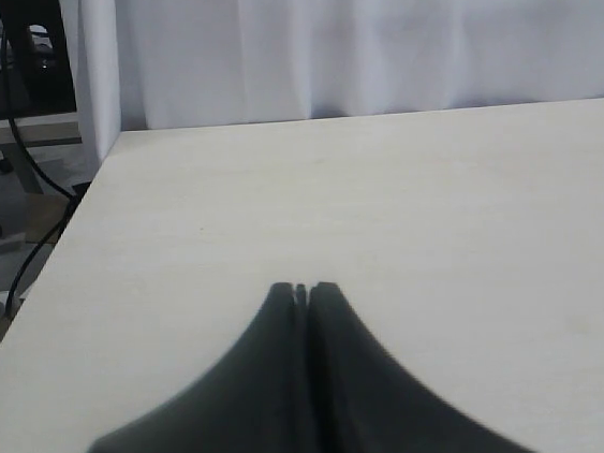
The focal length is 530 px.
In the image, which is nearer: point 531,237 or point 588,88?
point 531,237

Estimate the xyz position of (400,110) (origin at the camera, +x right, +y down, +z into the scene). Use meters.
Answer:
(0.133, -0.157, 0.703)

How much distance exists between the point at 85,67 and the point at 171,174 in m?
0.165

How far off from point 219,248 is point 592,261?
12.09 inches

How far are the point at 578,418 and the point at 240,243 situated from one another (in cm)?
28.3

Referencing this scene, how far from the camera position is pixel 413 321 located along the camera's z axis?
380mm

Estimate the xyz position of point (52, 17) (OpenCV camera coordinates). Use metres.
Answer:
(-0.342, -0.286, 0.727)

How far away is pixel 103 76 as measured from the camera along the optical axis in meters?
0.610

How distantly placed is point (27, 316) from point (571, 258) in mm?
426

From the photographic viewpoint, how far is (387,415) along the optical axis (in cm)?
6.6

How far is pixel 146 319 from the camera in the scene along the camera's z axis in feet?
1.309

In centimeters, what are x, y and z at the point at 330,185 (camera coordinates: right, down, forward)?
(3.0, -4.3, 54.3)

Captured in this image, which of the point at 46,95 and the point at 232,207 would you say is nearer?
the point at 232,207

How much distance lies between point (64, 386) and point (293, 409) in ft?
1.094

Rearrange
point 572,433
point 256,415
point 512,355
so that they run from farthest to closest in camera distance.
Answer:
point 512,355
point 572,433
point 256,415

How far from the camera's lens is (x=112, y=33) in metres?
0.596

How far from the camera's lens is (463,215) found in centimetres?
48.4

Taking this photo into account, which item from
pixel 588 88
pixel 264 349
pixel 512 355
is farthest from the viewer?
pixel 588 88

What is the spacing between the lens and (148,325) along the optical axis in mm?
394

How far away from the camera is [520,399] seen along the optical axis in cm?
32.2

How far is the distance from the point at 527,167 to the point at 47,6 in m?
0.647

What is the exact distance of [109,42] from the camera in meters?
0.597

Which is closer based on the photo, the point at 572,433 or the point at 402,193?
the point at 572,433
